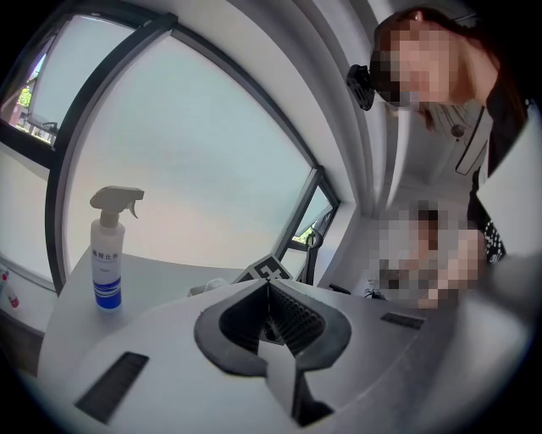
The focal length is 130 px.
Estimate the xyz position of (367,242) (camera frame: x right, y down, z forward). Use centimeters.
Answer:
(194.2, 47.2, 215.3)

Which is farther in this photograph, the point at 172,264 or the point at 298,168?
the point at 298,168

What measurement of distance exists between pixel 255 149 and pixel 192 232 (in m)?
0.685

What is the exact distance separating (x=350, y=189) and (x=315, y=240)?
2.888ft

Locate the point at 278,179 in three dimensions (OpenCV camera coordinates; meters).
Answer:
(0.073, -0.326, 1.033)

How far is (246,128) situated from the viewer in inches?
28.06

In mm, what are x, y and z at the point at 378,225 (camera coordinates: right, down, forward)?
(2166, 134, 2089)

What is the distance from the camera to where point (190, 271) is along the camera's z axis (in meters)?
0.401

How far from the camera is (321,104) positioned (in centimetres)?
57.3

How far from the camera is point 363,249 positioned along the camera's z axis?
7.082 ft

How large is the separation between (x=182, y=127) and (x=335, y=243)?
2.080 meters

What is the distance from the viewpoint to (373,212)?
1.997m

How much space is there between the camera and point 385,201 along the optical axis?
1.465m

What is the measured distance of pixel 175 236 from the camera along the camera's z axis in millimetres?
657

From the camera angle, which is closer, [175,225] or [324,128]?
[175,225]

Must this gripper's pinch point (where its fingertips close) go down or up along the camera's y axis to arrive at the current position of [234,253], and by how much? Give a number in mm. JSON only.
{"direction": "down", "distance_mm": 237}

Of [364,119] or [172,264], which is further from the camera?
[364,119]

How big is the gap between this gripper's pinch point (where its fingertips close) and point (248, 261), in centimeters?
109.7

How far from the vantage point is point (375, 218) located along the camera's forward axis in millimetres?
2165

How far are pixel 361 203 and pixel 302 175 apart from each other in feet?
4.932

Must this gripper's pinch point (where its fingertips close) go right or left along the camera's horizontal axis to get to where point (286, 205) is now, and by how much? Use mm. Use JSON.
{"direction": "right", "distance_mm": 158}

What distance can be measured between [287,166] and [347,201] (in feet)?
4.006

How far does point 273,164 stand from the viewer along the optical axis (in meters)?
0.952

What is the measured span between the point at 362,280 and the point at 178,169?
308.9 centimetres

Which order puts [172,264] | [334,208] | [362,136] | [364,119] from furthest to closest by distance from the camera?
1. [334,208]
2. [362,136]
3. [364,119]
4. [172,264]

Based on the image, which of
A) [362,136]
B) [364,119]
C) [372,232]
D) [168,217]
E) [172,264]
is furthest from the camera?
[372,232]

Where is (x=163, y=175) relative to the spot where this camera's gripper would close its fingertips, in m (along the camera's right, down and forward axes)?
(-0.548, -0.271, 0.414)
